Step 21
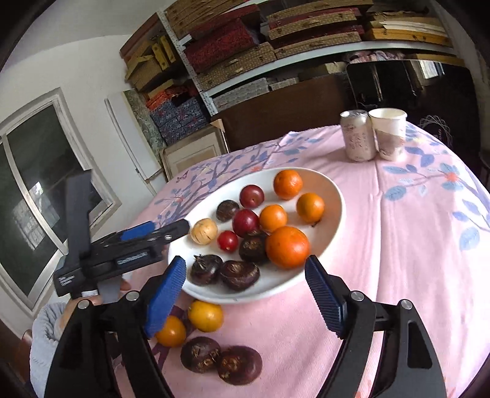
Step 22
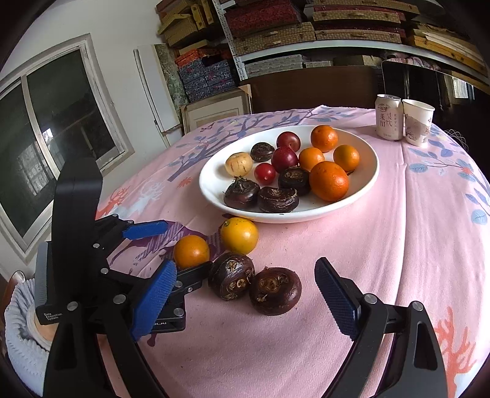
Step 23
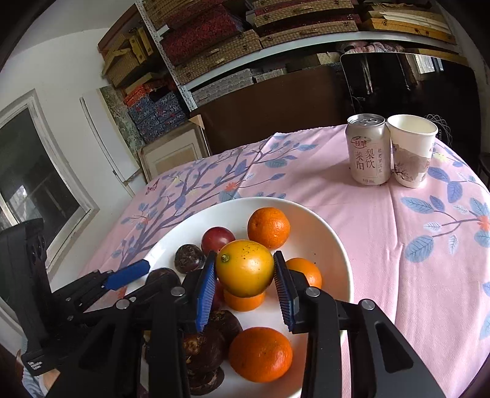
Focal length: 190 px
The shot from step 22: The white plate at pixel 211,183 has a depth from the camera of 26.6 cm.
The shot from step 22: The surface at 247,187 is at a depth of 21.2 cm.
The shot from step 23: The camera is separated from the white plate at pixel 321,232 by 17.0 cm.
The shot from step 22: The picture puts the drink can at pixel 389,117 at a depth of 25.3 cm.
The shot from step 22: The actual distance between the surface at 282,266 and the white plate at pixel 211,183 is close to 15.7 cm.
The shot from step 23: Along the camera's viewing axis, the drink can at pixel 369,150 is 19.0 cm out.
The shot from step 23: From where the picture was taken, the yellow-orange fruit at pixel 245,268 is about 9.9 cm away.
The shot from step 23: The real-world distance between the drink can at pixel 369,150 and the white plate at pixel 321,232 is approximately 12.5 cm.
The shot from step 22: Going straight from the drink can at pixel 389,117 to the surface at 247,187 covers 31.5 cm.
